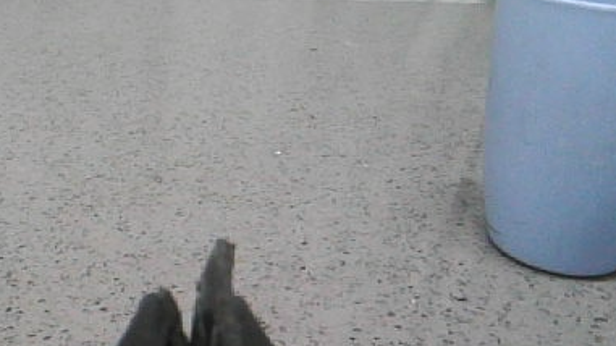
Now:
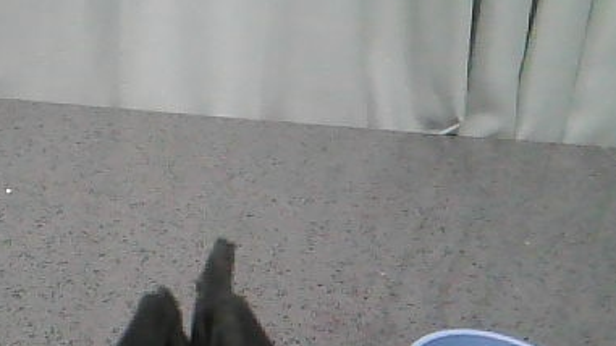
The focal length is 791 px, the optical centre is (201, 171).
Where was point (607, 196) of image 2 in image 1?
out of view
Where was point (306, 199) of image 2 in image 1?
[370, 40]
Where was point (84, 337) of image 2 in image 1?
[153, 116]
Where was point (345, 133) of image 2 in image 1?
[404, 4]
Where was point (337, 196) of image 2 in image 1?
[402, 38]
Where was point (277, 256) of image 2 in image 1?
[345, 71]
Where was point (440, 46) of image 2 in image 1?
out of view
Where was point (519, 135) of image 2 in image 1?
out of view
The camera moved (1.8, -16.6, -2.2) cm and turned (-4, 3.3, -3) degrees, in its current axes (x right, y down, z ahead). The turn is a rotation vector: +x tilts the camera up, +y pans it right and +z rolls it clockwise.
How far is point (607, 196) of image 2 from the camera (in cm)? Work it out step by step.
Same point in image 1: out of view, so can't triangulate
Depth by eye ≈ 71.5 cm
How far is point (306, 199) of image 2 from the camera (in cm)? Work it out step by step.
Same point in image 1: (370, 40)
Lens distortion: small
Corrected for the turn = (370, 40) rotated by (4, -3.3, 3) degrees = (333, -8)
Shift in y = -8 - 199 = -207 px
Pixels from centre = -8 - 171 = -179 px
Depth = (focal length × move down - pixels from centre × move ahead) / shift = (791 × (-16.6) - (-179) × (-2.2)) / (-207) = (-13130.6 - 393.8) / (-207) = -13524.4 / (-207) = 65.3 cm
